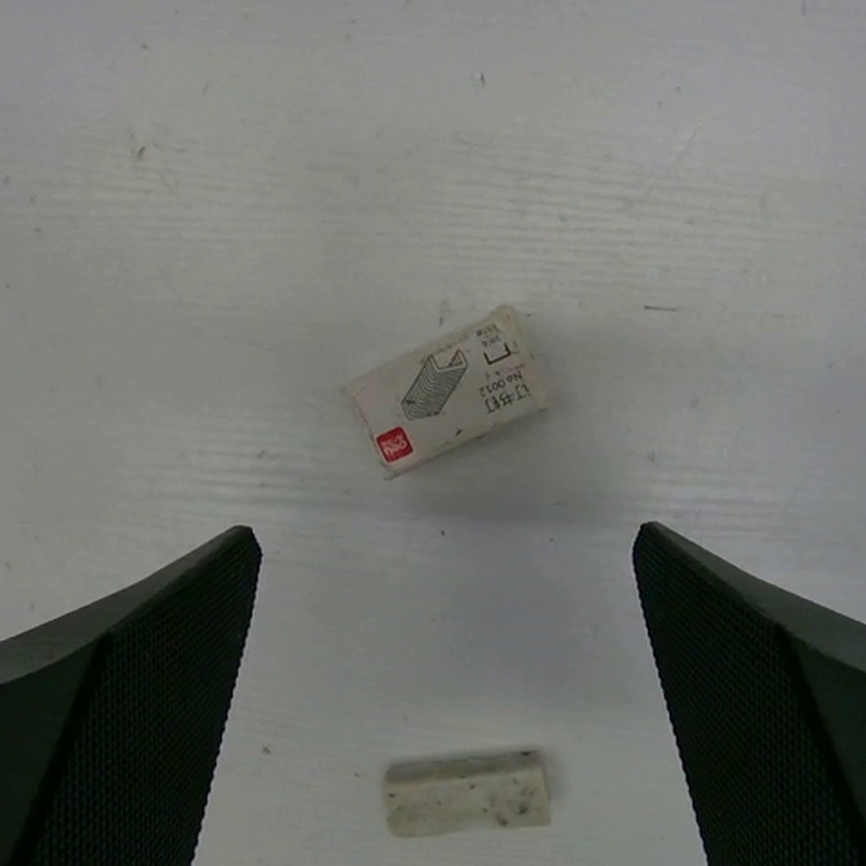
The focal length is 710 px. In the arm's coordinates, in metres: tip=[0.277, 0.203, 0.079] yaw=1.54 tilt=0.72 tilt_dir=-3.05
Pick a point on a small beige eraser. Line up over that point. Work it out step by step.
Small beige eraser: at (444, 396)
Going straight down, the gripper lands at: (473, 464)
Offset right in the image ≈ -0.007 m
Offset up in the image ≈ 0.023 m
Image right, in the arm's axes = (cos(yaw), sin(yaw)) = (cos(1.54), sin(1.54)) = (0.031, 1.000)
Image up, in the arm's axes = (-sin(yaw), cos(yaw)) = (-1.000, 0.031)
Move = offset right × image right + offset up × image up = -0.007 × (0.031, 1.000) + 0.023 × (-1.000, 0.031) = (-0.023, -0.006) m
New position = tip + move = (0.277, 0.203) + (-0.023, -0.006) = (0.254, 0.197) m
Length of the move = √((-0.023)² + (-0.006)²) = 0.024 m
Lined up to begin with (within 0.02 m)? 0.024 ≥ 0.02, so no
